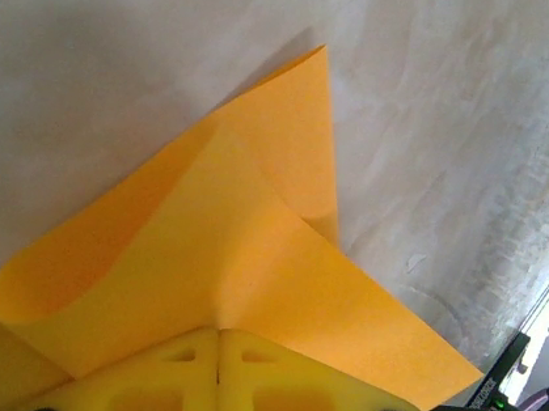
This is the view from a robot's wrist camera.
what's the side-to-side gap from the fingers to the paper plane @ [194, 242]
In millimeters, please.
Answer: left: 3 millimetres
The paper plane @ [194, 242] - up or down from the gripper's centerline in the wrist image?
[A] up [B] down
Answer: A
